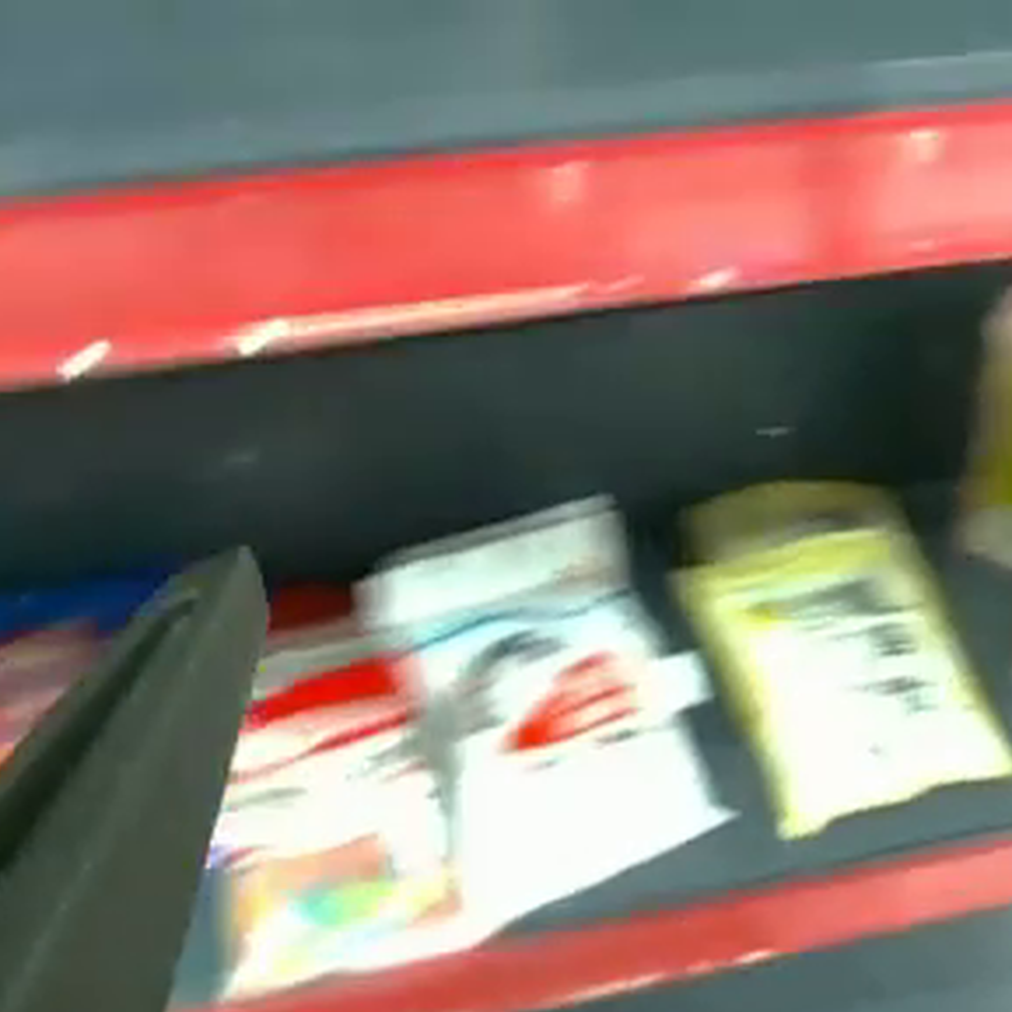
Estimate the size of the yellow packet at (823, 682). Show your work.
Real size ≈ 13.6 cm
Edges: (743, 717), (946, 631)
Size in the image = sqrt((946 - 743)^2 + (717 - 631)^2) = 220 px
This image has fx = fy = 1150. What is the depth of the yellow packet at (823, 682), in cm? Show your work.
Distance = focal length * real size / size in the image = 1150 * 13.6 / 220 = 71.1 cm
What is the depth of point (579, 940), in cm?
58.7
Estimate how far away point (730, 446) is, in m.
0.755
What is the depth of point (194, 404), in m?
0.642
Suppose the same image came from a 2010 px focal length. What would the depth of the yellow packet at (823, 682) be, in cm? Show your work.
Distance = focal length * real size / size in the image = 2010 * 13.6 / 220 = 124.3 cm
